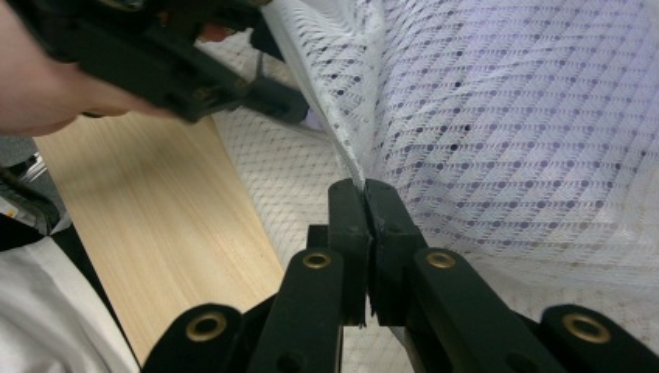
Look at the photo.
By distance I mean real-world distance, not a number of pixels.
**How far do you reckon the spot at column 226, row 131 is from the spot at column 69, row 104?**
9.6 centimetres.

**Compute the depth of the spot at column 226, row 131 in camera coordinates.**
24.2 centimetres.

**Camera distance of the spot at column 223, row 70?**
16.2 centimetres.

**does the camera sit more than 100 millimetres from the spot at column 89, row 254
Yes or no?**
Yes.

